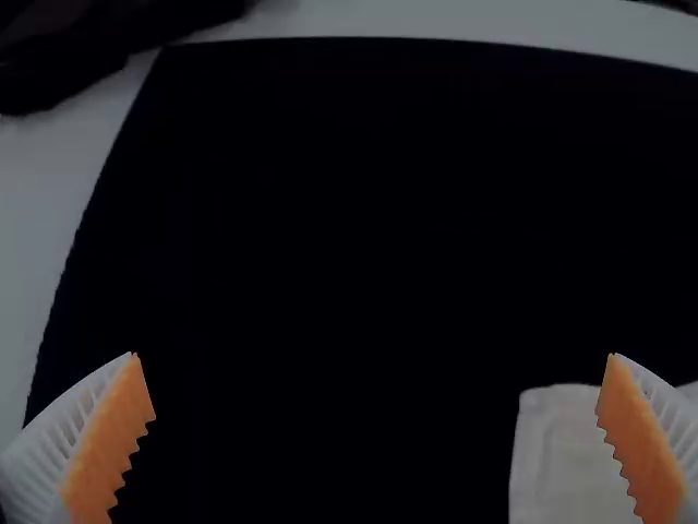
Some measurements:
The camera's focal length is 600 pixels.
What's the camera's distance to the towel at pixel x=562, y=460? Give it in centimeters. I'd say 33.5 cm.
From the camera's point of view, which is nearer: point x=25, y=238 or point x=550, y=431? The nearer one is point x=550, y=431.
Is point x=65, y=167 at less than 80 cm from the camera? Yes.
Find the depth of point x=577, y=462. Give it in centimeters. Roughly 33.4 cm from the viewpoint.
